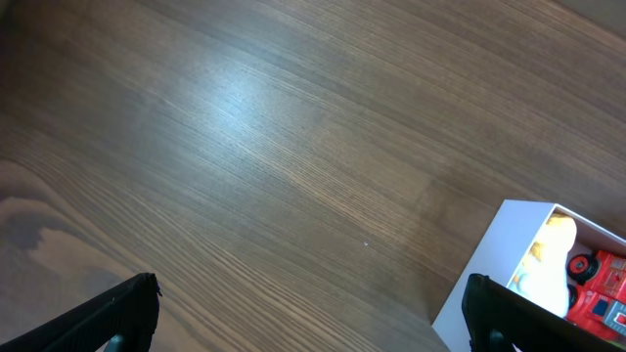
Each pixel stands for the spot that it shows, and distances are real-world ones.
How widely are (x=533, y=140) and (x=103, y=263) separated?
23.65 inches

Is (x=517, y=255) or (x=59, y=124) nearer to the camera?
(x=517, y=255)

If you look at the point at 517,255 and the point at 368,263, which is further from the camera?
the point at 368,263

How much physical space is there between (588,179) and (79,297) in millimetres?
697

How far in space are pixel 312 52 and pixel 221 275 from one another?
324 mm

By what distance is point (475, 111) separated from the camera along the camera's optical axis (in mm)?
417

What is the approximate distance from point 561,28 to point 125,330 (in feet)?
1.833

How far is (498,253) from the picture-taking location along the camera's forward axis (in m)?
0.359

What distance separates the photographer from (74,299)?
0.431m

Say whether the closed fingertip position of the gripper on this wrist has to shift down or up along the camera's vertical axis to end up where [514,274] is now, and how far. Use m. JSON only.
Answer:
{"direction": "down", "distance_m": 0.065}

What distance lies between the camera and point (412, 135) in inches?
16.52

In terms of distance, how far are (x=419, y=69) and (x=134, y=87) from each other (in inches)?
15.41

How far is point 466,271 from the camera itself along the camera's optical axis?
403 millimetres

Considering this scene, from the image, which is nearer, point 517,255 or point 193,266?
point 517,255

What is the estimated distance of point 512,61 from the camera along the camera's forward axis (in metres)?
0.418

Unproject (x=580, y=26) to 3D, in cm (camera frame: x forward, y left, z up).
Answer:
(41.6, -35.3, 19.8)

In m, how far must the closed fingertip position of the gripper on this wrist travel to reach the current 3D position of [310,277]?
0.337

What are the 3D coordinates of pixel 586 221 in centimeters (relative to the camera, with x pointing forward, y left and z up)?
(31.9, -27.7, -4.5)

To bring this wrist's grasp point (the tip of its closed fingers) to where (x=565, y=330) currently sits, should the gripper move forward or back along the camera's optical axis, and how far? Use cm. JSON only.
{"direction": "back", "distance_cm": 3.4}

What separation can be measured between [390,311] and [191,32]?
1.522ft

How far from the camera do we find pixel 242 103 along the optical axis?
1.415 feet

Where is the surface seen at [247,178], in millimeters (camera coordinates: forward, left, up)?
(427, 88, -2)

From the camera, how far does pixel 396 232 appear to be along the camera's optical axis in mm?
415

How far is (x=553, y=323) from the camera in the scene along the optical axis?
0.210 ft

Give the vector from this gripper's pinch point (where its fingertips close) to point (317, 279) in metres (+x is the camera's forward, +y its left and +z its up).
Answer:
(0.322, -0.006, -0.101)
